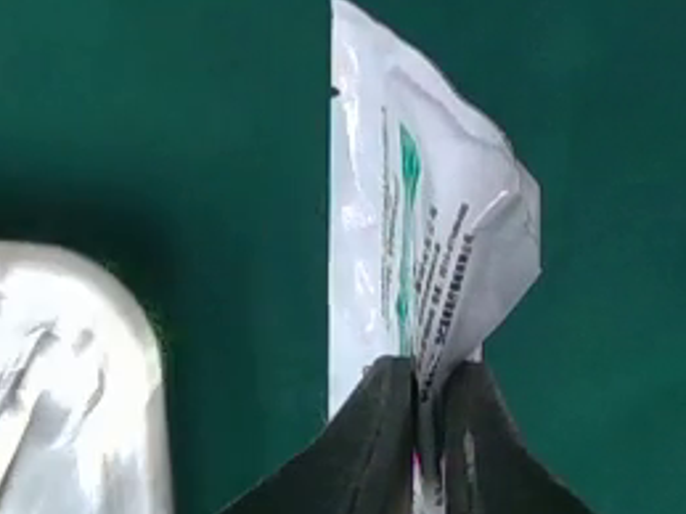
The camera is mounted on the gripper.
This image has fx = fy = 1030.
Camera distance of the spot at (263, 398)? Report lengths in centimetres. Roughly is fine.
30 cm
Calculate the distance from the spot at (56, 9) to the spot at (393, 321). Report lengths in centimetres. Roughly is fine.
17 cm
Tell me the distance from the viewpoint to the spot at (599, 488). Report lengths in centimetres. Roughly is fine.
29 cm
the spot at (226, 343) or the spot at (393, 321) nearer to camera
the spot at (393, 321)
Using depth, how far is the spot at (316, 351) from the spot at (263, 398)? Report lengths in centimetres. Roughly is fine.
2 cm
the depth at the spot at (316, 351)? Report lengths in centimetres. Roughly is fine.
29 cm
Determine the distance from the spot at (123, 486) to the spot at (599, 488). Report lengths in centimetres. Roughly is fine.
14 cm
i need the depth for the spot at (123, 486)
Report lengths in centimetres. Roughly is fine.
32 cm
